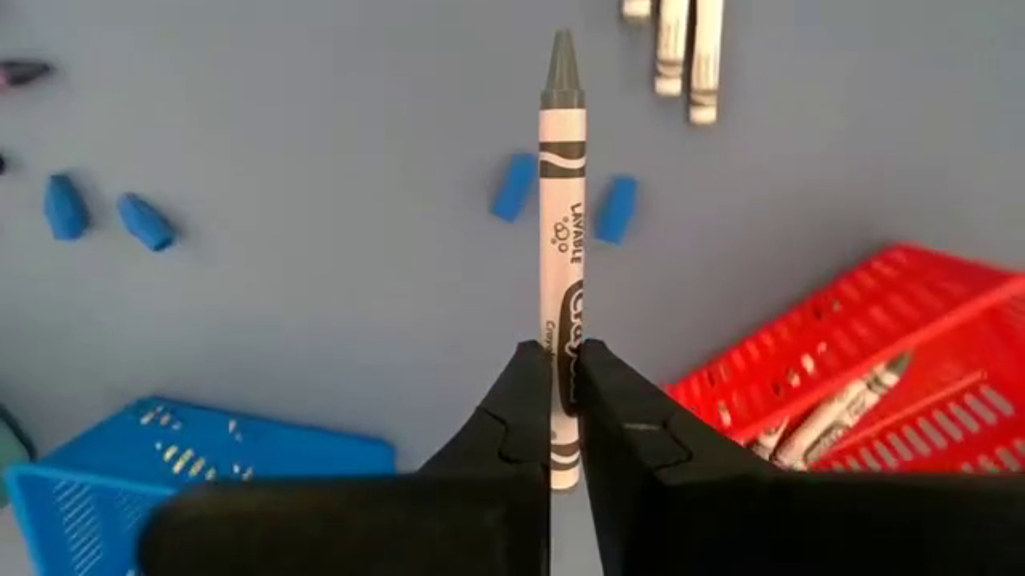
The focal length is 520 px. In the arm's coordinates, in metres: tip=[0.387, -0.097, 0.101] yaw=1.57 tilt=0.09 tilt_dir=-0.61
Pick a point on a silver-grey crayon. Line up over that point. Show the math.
Silver-grey crayon: at (559, 191)
Going straight down, the gripper lands at: (555, 222)
Error right in the image ≈ -0.003 m
Error up in the image ≈ 0.039 m
Image right, in the arm's axes = (cos(yaw), sin(yaw)) = (cos(1.57), sin(1.57)) = (0.001, 1.000)
Image up, in the arm's axes = (-sin(yaw), cos(yaw)) = (-1.000, 0.001)
Move = error right · image right + error up · image up = -0.003 · (0.001, 1.000) + 0.039 · (-1.000, 0.001) = (-0.039, -0.003) m
Target = tip + move = (0.387, -0.097) + (-0.039, -0.003) = (0.348, -0.100) m
Length of the move = √((-0.039)² + (-0.003)²) = 0.039 m
Lined up to begin with (within 0.02 m)? 0.039 ≥ 0.02, so no
